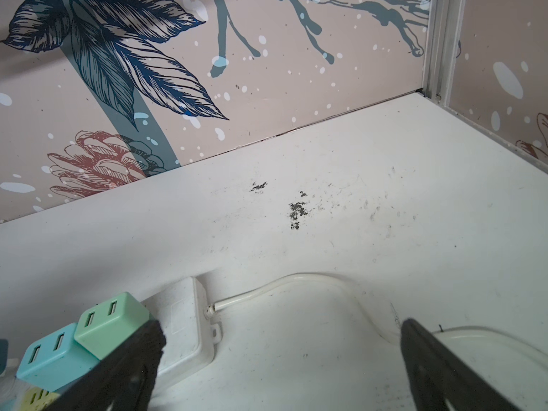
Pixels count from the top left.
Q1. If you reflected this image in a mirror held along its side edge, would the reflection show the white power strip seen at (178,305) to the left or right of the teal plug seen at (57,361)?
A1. left

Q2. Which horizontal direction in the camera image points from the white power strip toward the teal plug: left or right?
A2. left

